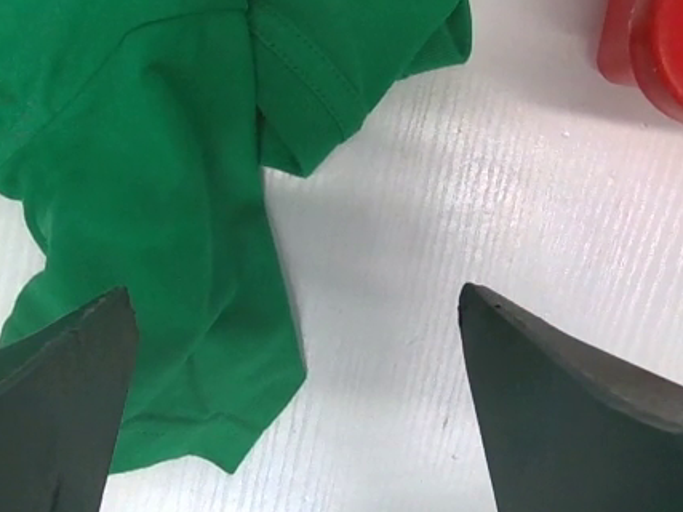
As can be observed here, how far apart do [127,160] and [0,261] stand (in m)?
0.09

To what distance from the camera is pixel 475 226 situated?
0.720 ft

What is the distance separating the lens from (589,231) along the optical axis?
0.22 m

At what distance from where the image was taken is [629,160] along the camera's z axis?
21.6 cm

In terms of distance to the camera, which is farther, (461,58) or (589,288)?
(589,288)

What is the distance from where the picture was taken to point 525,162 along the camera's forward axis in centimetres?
21.6

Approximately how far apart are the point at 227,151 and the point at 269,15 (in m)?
0.04

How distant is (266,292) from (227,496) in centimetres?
8.5

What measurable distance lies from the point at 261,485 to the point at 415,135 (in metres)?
0.14

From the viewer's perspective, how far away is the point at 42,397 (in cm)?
9.4

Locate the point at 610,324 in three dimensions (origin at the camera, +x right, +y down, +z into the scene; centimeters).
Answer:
(9.4, 2.4, 22.6)

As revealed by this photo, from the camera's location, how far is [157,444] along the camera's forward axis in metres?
0.20

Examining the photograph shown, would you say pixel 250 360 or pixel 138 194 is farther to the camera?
pixel 250 360

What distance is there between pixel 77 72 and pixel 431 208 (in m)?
0.12

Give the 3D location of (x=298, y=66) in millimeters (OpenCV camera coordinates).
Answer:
(-13, -57, 183)

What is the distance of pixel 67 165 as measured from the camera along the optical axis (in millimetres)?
185

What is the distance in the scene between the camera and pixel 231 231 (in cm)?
19.2

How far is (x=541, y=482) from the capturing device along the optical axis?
104 millimetres

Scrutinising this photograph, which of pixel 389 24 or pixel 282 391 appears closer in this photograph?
pixel 389 24

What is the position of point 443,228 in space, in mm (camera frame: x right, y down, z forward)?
(35, -10, 220)

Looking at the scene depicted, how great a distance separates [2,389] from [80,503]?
3.8 centimetres
